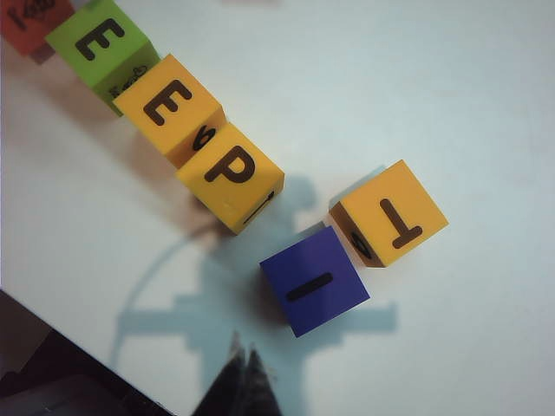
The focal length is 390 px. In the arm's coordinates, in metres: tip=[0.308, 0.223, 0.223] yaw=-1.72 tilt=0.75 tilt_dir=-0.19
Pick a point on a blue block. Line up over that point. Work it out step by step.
Blue block: pixel (315, 281)
Spot straight below the gripper: (264, 311)
Offset right in the image: about 0.032 m
Offset up in the image: about 0.021 m
Image right, in the arm's axes = (cos(yaw), sin(yaw)) = (cos(-1.72), sin(-1.72)) = (-0.149, -0.989)
Image up, in the arm's axes = (-sin(yaw), cos(yaw)) = (0.989, -0.149)
Move = offset right * image right + offset up * image up = 0.032 * (-0.149, -0.989) + 0.021 * (0.989, -0.149) = (0.016, -0.035) m
Goal = tip + move = (0.308, 0.223) + (0.016, -0.035) = (0.324, 0.188) m
Distance to move = sqrt(0.016^2 + (-0.035)^2) = 0.038 m
Lined up before moving (within 0.02 m)? 0.038 >= 0.02, so no
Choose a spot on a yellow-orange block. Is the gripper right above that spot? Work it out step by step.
Yellow-orange block: pixel (231, 177)
Spot straight below the gripper: (264, 311)
Offset right in the image: about -0.021 m
Offset up in the image: about 0.086 m
Image right, in the arm's axes = (cos(yaw), sin(yaw)) = (cos(-1.72), sin(-1.72)) = (-0.149, -0.989)
Image up, in the arm's axes = (-sin(yaw), cos(yaw)) = (0.989, -0.149)
Move = offset right * image right + offset up * image up = -0.021 * (-0.149, -0.989) + 0.086 * (0.989, -0.149) = (0.088, 0.008) m
Goal = tip + move = (0.308, 0.223) + (0.088, 0.008) = (0.396, 0.231) m
Distance to move = sqrt(0.088^2 + 0.008^2) = 0.088 m
Lined up (within 0.02 m)? 0.088 >= 0.02, so no
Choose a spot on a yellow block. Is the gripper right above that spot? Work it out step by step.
Yellow block: pixel (390, 214)
Spot straight below the gripper: (264, 311)
Offset right in the image: about 0.079 m
Offset up in the image: about 0.064 m
Image right, in the arm's axes = (cos(yaw), sin(yaw)) = (cos(-1.72), sin(-1.72)) = (-0.149, -0.989)
Image up, in the arm's axes = (-sin(yaw), cos(yaw)) = (0.989, -0.149)
Move = offset right * image right + offset up * image up = 0.079 * (-0.149, -0.989) + 0.064 * (0.989, -0.149) = (0.052, -0.088) m
Goal = tip + move = (0.308, 0.223) + (0.052, -0.088) = (0.360, 0.135) m
Distance to move = sqrt(0.052^2 + (-0.088)^2) = 0.102 m
Lined up (within 0.02 m)? 0.102 >= 0.02, so no
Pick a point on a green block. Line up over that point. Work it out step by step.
Green block: pixel (99, 41)
Spot straight below the gripper: (264, 311)
Offset right in the image: about -0.112 m
Offset up in the image: about 0.174 m
Image right, in the arm's axes = (cos(yaw), sin(yaw)) = (cos(-1.72), sin(-1.72)) = (-0.149, -0.989)
Image up, in the arm's axes = (-sin(yaw), cos(yaw)) = (0.989, -0.149)
Move = offset right * image right + offset up * image up = -0.112 * (-0.149, -0.989) + 0.174 * (0.989, -0.149) = (0.189, 0.085) m
Goal = tip + move = (0.308, 0.223) + (0.189, 0.085) = (0.497, 0.308) m
Distance to move = sqrt(0.189^2 + 0.085^2) = 0.207 m
Lined up before moving (within 0.02 m)? 0.207 >= 0.02, so no
